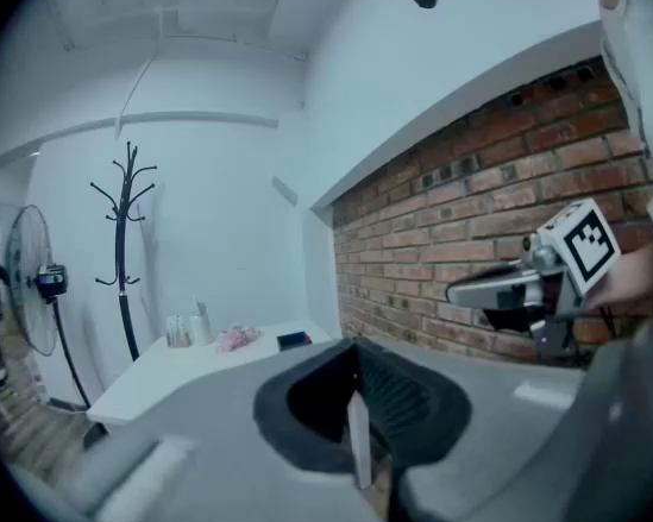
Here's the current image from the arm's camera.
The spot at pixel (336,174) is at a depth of 72.7 cm.
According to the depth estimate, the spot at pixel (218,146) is 99.8 cm from the camera.
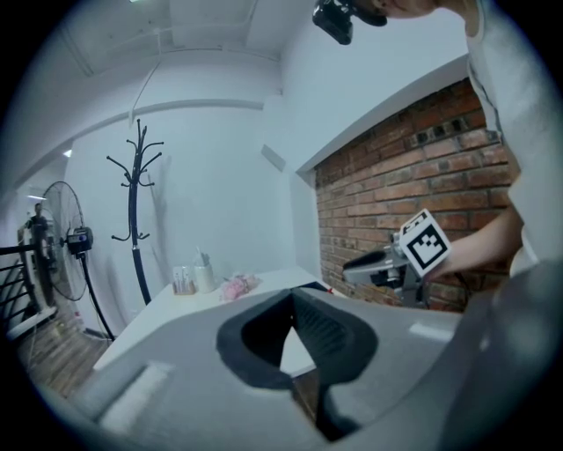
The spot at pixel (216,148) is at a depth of 86.9 cm.
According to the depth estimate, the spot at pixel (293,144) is 89.6 cm from the camera.
